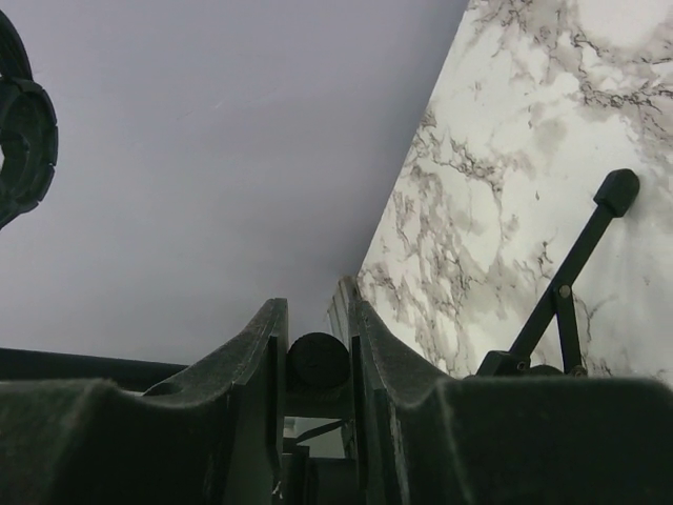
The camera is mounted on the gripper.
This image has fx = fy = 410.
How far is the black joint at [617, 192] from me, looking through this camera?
19.2 cm
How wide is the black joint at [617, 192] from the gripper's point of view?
1.6 cm
